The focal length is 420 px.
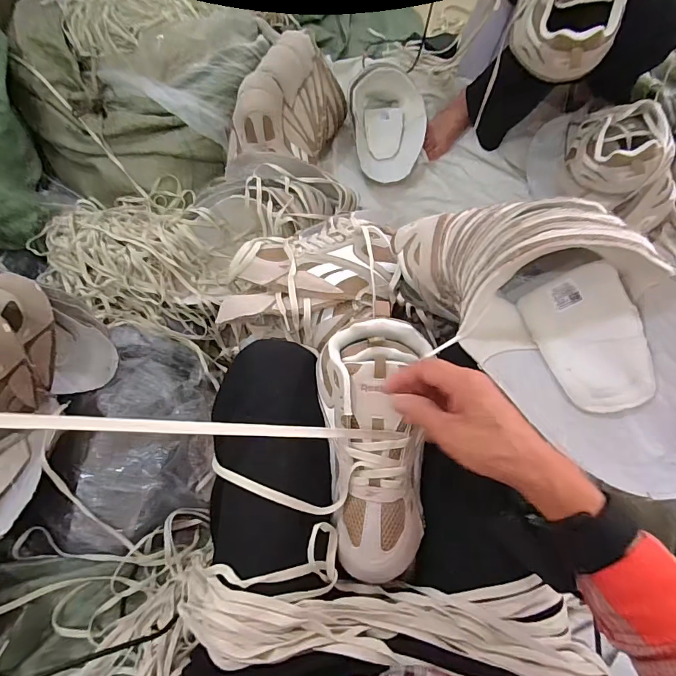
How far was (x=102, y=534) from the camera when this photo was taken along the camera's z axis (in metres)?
0.60

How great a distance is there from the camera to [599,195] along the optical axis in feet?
2.69

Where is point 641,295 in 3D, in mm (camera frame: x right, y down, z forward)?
(259, -36, 358)

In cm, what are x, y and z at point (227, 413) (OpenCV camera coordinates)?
(-11.1, 7.7, 42.6)

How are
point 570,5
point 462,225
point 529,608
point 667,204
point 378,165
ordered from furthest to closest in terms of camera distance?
point 378,165 → point 667,204 → point 570,5 → point 462,225 → point 529,608

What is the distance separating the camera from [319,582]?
37.7cm

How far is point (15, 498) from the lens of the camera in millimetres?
579

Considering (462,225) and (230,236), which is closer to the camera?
(462,225)

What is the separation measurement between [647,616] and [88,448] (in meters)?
0.66

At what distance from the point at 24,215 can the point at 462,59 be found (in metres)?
1.05

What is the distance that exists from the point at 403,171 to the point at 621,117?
0.41 metres

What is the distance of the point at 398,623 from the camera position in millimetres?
356

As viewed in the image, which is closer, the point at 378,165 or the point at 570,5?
the point at 570,5

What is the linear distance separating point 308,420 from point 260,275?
0.659ft

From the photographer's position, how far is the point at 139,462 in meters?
0.63

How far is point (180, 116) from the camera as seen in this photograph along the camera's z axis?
859mm

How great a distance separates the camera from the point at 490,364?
1.321 ft

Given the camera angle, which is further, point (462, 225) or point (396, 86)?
point (396, 86)

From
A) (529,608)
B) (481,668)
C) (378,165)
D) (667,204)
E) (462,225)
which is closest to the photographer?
(481,668)

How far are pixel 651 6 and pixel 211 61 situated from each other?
0.80m

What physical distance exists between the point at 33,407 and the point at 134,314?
24.7 centimetres

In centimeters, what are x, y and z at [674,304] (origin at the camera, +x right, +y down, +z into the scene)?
(26.3, -2.6, 32.9)

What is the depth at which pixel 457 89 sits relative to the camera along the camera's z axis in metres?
1.07
